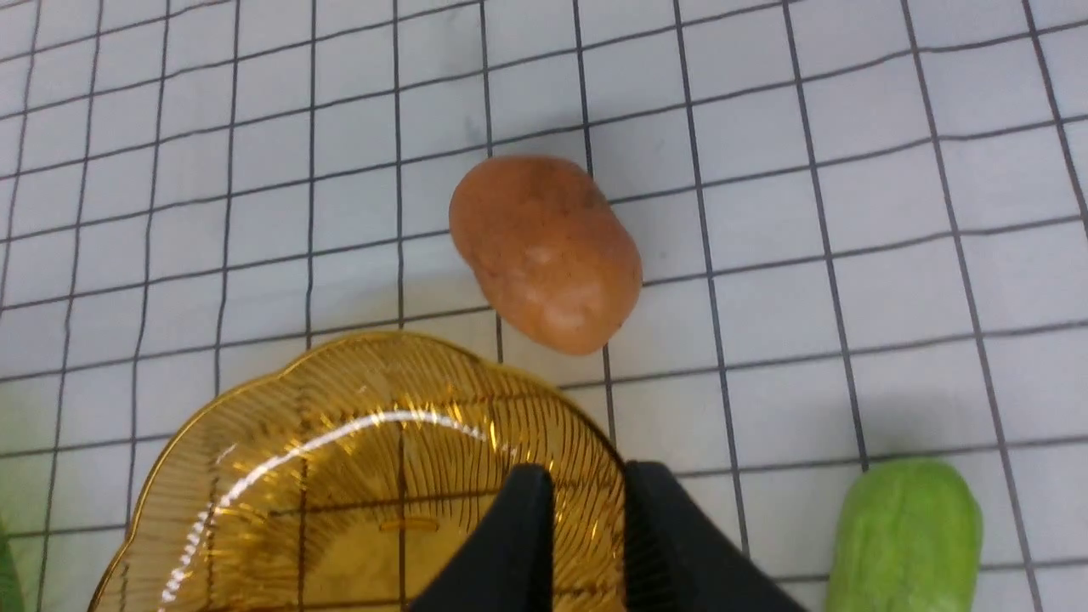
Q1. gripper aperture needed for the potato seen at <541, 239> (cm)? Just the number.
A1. 6.0

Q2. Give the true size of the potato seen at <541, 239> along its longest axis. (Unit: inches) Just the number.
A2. 3.4

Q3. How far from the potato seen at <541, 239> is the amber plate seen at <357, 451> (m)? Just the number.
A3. 0.132

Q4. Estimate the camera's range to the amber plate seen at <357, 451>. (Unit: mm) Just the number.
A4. 340

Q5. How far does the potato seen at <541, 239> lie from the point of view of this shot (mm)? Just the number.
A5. 288

